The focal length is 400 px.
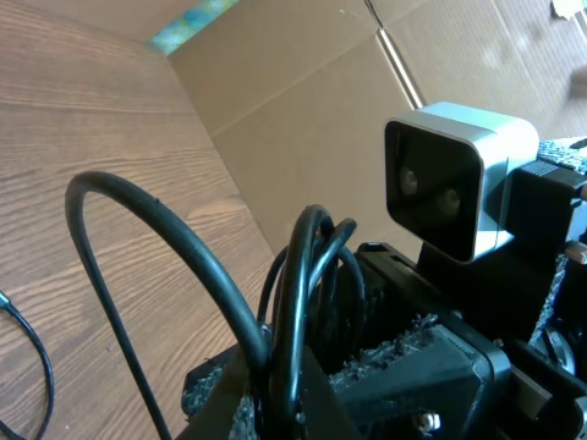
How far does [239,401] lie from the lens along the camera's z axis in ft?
0.21

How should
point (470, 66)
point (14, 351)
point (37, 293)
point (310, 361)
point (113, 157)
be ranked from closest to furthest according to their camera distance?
point (310, 361) → point (14, 351) → point (37, 293) → point (113, 157) → point (470, 66)

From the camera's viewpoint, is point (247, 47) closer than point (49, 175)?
No

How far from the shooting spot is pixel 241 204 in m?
0.91

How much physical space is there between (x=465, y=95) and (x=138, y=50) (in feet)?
2.15

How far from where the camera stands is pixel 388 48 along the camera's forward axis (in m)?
0.79

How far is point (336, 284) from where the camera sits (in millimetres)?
148

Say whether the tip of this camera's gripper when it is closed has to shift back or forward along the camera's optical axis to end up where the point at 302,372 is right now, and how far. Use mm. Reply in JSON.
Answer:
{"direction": "back", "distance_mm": 19}

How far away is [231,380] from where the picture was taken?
71 mm

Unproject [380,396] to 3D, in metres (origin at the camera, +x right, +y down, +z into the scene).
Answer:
(0.024, 0.048, 0.108)

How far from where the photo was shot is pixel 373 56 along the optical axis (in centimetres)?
80.0

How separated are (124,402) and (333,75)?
69.6 centimetres

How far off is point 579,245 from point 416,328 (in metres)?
0.05

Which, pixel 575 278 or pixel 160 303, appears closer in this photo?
pixel 575 278

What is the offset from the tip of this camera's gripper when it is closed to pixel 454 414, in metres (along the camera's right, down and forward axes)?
(0.050, 0.022, 0.019)

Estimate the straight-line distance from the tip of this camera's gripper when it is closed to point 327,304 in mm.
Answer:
47

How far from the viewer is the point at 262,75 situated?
86.7cm

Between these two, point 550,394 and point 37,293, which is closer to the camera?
point 550,394

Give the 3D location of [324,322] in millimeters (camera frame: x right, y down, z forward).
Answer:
(11, 36, 142)

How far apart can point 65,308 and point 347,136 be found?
0.62 metres

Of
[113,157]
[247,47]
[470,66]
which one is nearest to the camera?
[113,157]

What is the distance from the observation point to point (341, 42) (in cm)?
81.0

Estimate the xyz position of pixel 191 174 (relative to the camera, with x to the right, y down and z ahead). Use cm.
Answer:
(-20.0, -9.0, 77.1)

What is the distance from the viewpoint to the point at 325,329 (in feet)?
0.47

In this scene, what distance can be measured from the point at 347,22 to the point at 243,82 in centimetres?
25.1

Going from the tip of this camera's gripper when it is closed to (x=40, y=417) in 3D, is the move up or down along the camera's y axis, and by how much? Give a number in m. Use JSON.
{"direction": "down", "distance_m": 0.145}

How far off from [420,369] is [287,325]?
2.13 inches
